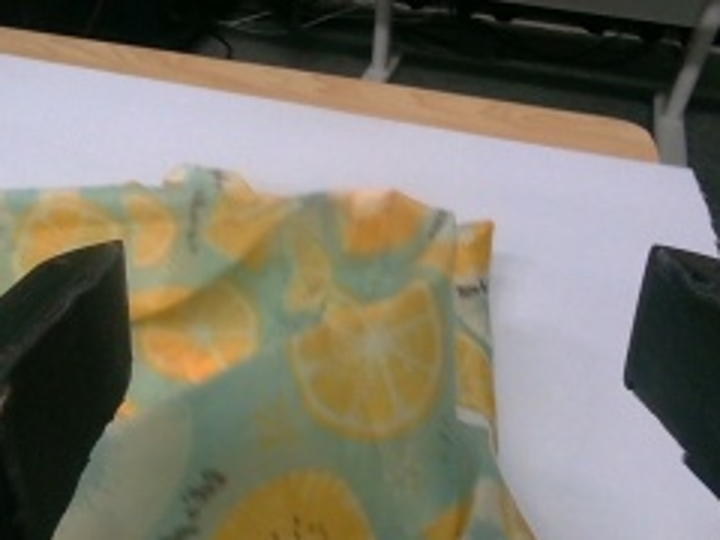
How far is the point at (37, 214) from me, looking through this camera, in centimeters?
26.1 centimeters, roughly.
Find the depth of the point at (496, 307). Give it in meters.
Around 0.304 meters.
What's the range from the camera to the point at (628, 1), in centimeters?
Roughly 157.7 centimeters from the viewpoint.
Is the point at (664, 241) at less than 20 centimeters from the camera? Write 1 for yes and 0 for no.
0
